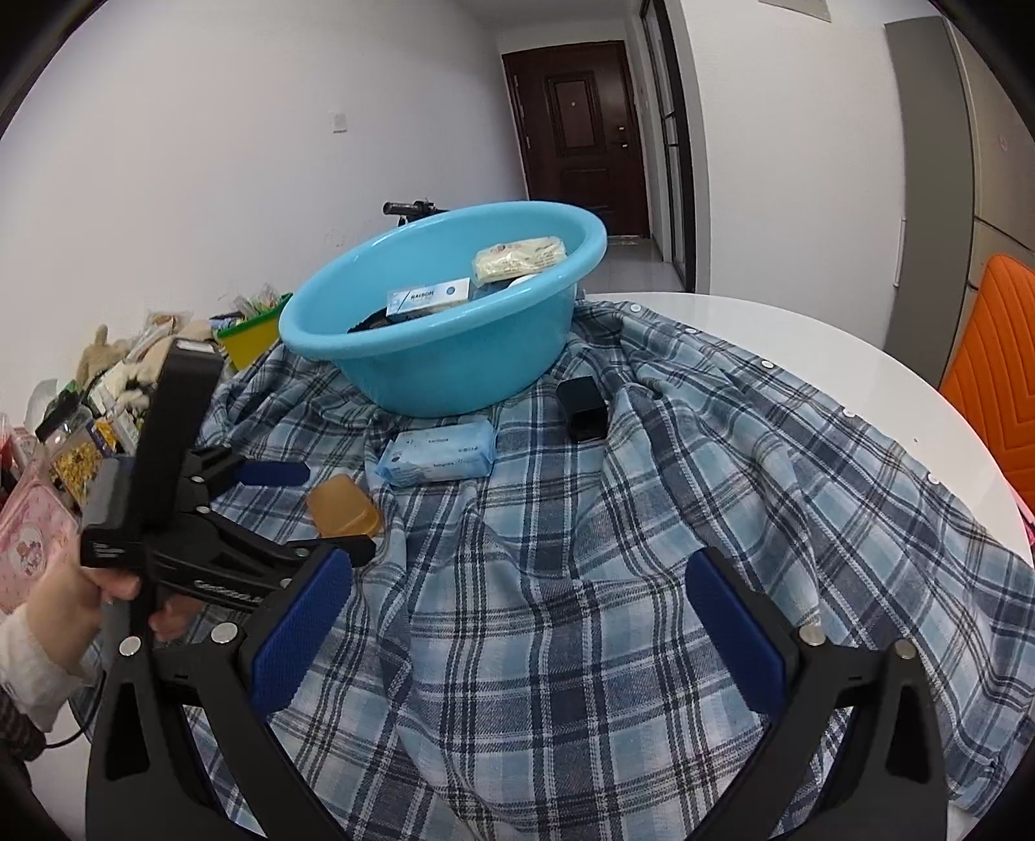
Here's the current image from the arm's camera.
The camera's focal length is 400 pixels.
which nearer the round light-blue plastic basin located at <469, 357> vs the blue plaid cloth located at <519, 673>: the blue plaid cloth
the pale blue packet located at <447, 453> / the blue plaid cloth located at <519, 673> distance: 150 mm
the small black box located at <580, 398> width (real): 29 mm
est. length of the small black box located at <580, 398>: 46 mm
